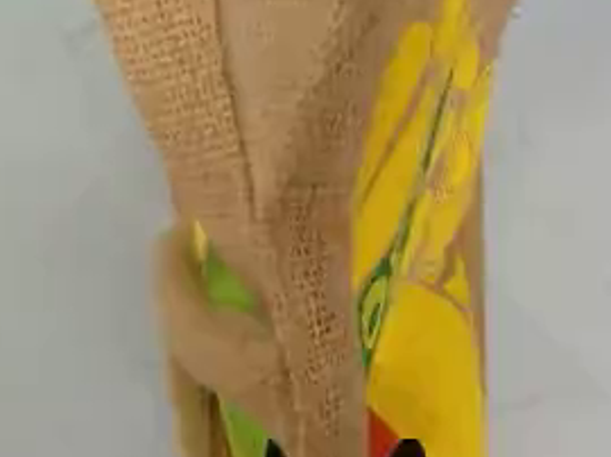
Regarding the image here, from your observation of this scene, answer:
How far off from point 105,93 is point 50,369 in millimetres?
233

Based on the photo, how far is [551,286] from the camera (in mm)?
443

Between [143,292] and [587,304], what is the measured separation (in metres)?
0.374

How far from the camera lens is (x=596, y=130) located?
43.3 cm

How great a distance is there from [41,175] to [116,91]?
3.52 inches

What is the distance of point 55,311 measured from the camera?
468 mm

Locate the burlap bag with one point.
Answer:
(268, 21)

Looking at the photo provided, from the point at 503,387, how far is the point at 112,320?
34.3 cm

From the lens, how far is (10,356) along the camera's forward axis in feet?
1.555

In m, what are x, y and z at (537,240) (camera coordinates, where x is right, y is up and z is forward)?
(0.192, -0.011, 0.442)

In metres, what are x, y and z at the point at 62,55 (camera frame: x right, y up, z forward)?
(-0.179, 0.125, 0.452)

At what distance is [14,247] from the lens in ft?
1.528

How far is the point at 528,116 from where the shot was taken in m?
0.436

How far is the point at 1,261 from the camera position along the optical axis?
0.468 m

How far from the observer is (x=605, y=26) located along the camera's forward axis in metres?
0.428
